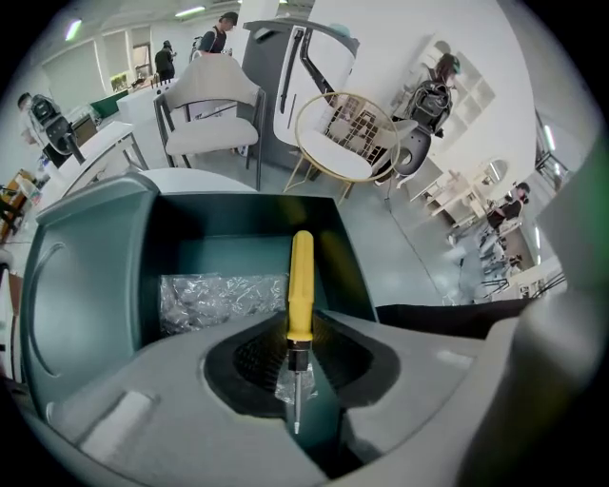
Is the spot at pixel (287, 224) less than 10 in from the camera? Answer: yes
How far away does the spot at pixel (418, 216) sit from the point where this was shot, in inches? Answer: It's roughly 60.2 in from the lens.
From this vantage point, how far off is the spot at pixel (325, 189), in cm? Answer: 123.3 cm from the camera.
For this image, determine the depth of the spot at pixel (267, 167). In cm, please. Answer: I'd say 114.5 cm.
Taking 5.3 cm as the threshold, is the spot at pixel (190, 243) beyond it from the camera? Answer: yes
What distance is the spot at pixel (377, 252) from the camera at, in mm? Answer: I'd estimate 1081 mm.
